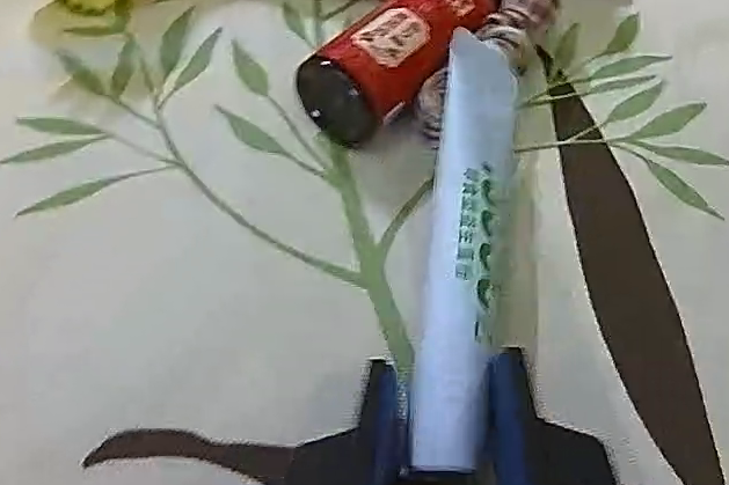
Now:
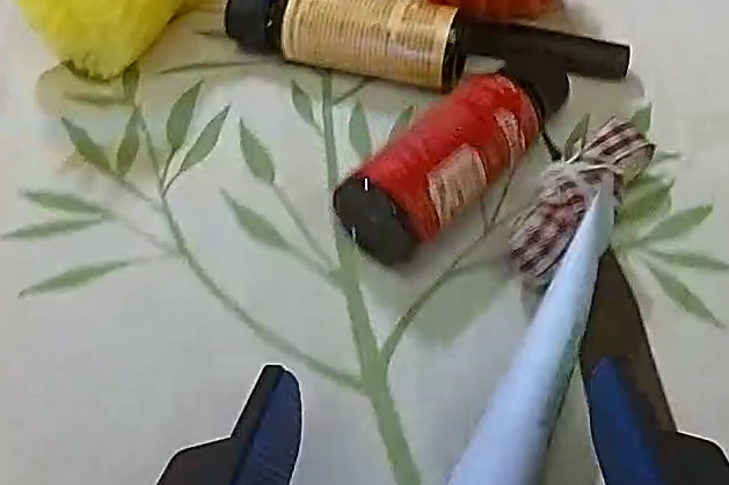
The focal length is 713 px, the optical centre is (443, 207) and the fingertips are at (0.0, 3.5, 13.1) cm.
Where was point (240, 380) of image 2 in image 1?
[242, 283]
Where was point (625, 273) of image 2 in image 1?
[621, 167]
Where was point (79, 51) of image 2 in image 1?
out of view
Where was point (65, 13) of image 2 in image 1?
out of view
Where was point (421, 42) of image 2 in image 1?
out of view
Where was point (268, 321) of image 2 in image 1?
[265, 223]
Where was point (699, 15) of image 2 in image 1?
out of view
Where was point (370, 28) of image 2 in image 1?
out of view
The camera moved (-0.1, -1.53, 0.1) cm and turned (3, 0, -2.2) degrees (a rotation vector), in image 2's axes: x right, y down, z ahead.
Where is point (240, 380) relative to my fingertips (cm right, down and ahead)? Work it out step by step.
In image 1: (242, 283)
Lens distortion: too large to triangulate
Depth by eye ≈ 14.2 cm
Right of the camera ≈ -4.3 cm
Down from the camera ≈ 3.6 cm
From the fingertips = (right, down, depth) − fingertips = (-4.3, 3.6, 14.2) − (0.0, 3.5, 13.1) = (-4.3, 0.1, 1.1) cm
Would the fingertips close on that exact spot? maybe
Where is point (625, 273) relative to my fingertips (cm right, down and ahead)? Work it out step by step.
In image 1: (621, 167)
Lens distortion: small
Corrected for the turn = (621, 167) rotated by (-3, 0, 2.2) degrees = (621, 211)
Disparity in y = 211 − 273 = -62 px
Pixels from centre = 211 − 207 = 4 px
Depth = (focal length × move down − pixels from centre × move ahead) ÷ disparity = (713 × (-1.53) − 4 × 0.1) ÷ (-62) = (-1090.89 − 0.4) ÷ (-62) = -1091.29 ÷ (-62) = 17.6 cm
Right of the camera = (x − centre x) × depth ÷ focal length = (625 − 443) × 17.6 ÷ 713 = 4.5 cm
Down from the camera = (y − centre y) × depth ÷ focal length = (273 − 207) × 17.6 ÷ 713 = 1.6 cm
From the fingertips = (right, down, depth) − fingertips = (4.5, 1.6, 17.6) − (0.0, 3.5, 13.1) = (4.5, -1.9, 4.5) cm
Would the fingertips close on that exact spot? no
